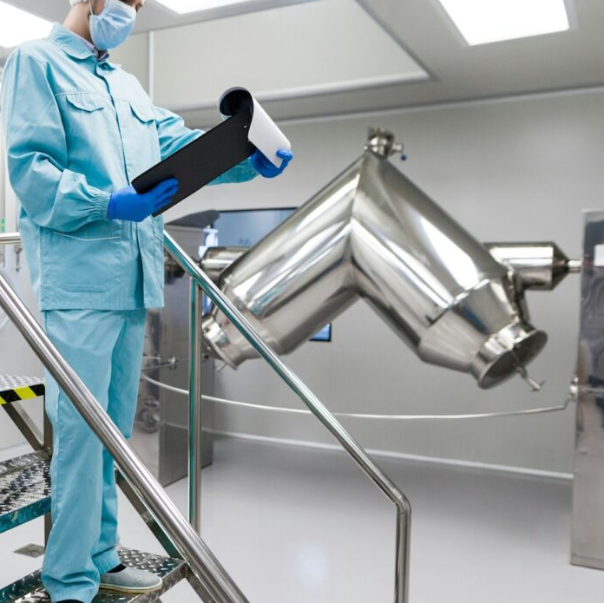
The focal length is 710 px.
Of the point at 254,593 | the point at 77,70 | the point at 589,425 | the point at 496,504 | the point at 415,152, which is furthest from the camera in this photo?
the point at 415,152

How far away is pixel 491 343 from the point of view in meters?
3.26

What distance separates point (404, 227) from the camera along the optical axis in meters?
3.38

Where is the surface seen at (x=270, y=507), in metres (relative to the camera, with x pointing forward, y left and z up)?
(3.92, 0.18, -1.15)

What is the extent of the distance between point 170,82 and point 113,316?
4158mm

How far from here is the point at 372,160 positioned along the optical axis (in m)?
3.69

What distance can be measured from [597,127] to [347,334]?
2061 millimetres

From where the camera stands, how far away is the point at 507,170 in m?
4.73

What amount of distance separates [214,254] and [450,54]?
65.0 inches

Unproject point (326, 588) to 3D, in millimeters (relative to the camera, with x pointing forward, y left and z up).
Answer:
(2938, -101, -1197)

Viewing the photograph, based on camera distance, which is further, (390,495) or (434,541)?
(434,541)

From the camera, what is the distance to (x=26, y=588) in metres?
1.45

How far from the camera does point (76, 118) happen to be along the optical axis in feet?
4.57

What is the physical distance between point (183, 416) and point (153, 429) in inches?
10.6

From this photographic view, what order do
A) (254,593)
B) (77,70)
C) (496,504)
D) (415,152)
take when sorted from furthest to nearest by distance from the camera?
(415,152), (496,504), (254,593), (77,70)

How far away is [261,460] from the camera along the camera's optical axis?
4.91 meters

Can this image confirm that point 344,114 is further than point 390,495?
Yes

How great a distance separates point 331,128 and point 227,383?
2074 mm

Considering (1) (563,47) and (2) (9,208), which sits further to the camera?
(2) (9,208)

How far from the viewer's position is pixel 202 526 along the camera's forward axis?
3564 mm

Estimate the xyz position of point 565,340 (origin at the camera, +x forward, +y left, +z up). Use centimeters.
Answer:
(460, -165, -25)

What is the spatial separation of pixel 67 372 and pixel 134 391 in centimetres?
51

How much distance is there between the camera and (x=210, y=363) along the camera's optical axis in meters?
4.99
